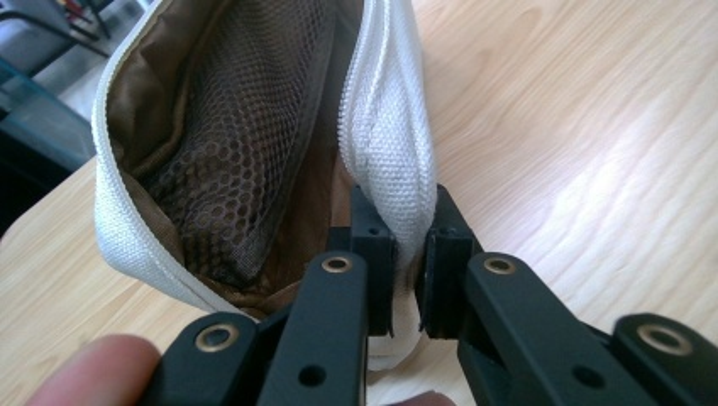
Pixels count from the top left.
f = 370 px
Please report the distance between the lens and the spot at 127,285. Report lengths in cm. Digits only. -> 23.6
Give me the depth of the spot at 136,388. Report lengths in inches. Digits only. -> 2.0
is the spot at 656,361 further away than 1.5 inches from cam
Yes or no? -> Yes
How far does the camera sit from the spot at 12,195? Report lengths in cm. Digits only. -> 92.9
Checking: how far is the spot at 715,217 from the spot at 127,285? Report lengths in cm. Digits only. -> 30.2
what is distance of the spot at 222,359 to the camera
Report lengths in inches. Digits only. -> 2.2
